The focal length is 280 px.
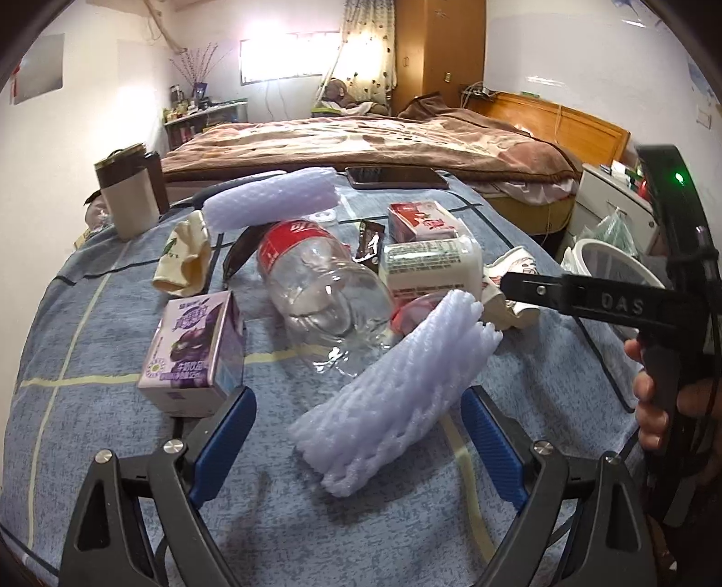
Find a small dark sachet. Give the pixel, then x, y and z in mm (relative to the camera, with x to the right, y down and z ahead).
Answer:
(371, 239), at (10, -52, 267)

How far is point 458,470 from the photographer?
4.40 inches

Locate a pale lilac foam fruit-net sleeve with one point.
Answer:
[398,394]

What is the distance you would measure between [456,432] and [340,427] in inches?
2.66

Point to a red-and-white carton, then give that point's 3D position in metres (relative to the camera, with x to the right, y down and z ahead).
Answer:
[423, 221], at (0.055, -0.064, 0.239)

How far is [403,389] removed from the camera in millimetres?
108

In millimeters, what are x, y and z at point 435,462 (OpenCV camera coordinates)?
(37, 83, 117)

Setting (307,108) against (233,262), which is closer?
(233,262)

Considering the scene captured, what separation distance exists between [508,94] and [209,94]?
8.382ft

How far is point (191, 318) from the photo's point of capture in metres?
0.145

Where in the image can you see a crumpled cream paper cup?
[184,257]

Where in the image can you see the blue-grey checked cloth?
(89,407)

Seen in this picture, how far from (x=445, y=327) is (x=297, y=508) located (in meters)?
0.107

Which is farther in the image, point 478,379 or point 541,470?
point 478,379

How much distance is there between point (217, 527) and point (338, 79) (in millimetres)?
2892

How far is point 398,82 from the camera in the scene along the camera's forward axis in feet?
6.805

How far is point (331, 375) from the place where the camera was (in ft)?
0.524

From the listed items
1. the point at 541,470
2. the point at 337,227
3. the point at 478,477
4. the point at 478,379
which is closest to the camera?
the point at 541,470

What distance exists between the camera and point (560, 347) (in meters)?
0.172

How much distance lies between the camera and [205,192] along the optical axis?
34.5cm

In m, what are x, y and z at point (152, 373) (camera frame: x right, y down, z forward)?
(-0.109, 0.040, 0.112)

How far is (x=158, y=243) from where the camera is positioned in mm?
278

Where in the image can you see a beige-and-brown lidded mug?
(127, 198)
